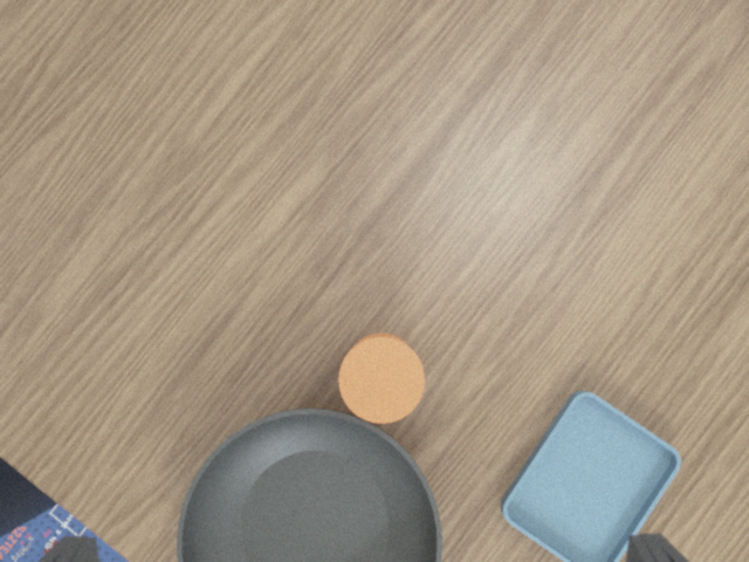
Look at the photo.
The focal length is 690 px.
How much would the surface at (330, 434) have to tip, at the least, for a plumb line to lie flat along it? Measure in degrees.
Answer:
56 degrees
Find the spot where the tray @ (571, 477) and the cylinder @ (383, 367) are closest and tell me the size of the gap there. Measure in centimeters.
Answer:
8.2 cm
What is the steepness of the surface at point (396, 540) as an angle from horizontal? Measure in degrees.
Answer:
27 degrees
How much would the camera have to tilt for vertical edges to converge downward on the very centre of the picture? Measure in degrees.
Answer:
3 degrees
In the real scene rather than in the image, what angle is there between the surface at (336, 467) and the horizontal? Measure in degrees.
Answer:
0 degrees
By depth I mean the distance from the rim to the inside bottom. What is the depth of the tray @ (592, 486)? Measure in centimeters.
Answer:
0.8 cm
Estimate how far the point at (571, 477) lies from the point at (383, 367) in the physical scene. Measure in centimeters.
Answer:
15.5 cm
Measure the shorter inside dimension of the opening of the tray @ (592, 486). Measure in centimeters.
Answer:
6.9 cm
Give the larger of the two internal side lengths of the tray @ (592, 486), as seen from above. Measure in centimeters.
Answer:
8.6 cm
